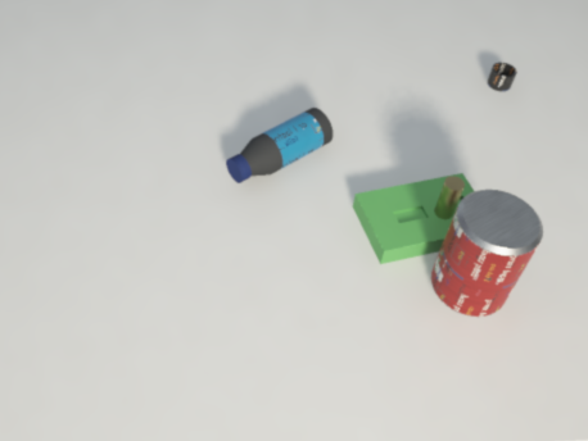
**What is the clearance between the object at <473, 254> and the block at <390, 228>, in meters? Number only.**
0.009

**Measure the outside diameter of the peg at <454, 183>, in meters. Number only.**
0.020

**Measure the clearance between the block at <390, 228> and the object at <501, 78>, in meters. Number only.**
0.187

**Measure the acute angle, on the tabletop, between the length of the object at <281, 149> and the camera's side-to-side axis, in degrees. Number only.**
39

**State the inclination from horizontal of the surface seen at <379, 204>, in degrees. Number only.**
0

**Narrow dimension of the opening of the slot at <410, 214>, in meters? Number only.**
0.016

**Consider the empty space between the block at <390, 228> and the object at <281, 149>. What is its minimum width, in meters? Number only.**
0.078

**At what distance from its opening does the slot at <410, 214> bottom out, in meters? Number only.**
0.005

